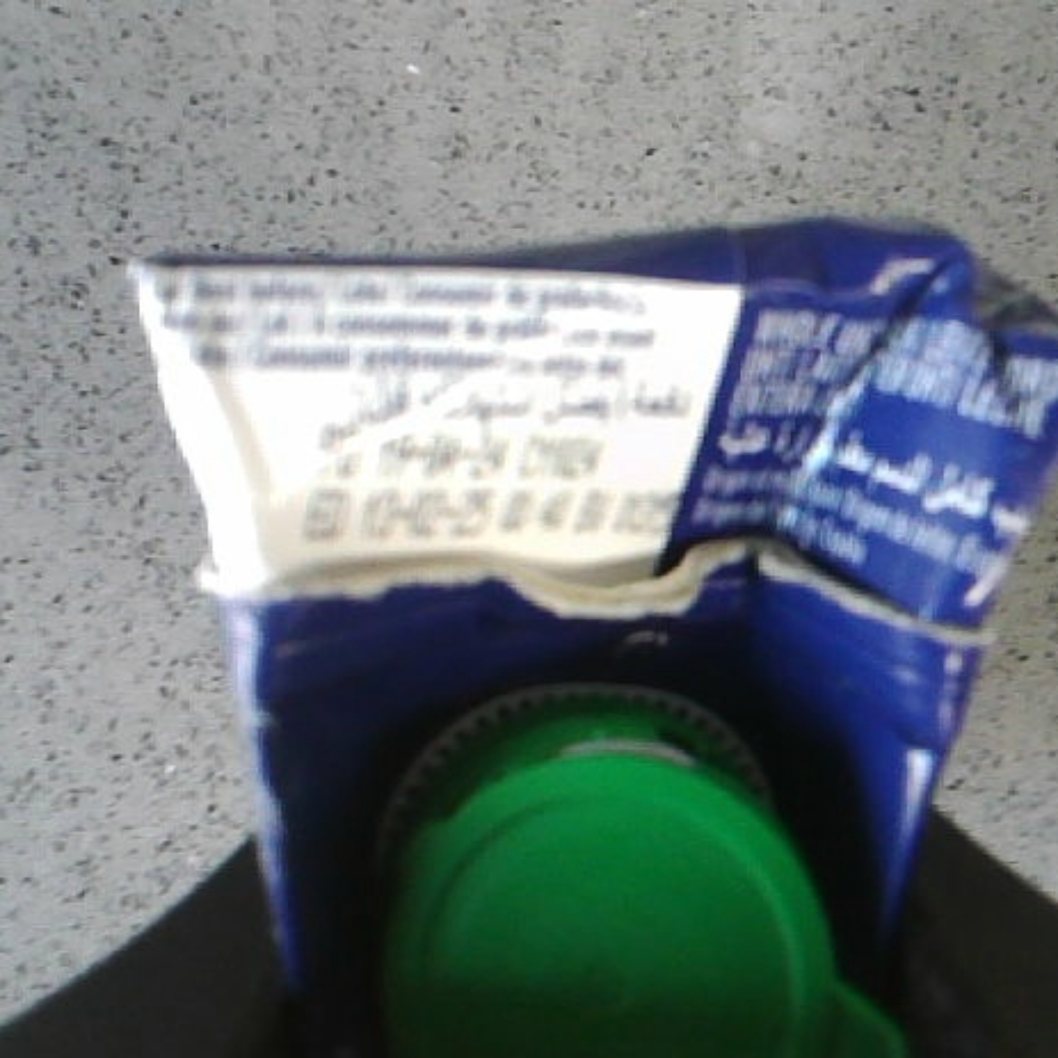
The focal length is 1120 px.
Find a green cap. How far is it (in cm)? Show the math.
Location: (608, 931)
Edges: (396, 894), (814, 894)
Size in the image = 814 - 396 = 418 px
Actual size: about 2.8 cm
Distance from the camera = focal length * actual size / size in the image = 1120 * 2.8 / 418 = 7.5 cm
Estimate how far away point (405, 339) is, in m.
0.07
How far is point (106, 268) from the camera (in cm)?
27.5
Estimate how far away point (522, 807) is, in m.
0.07
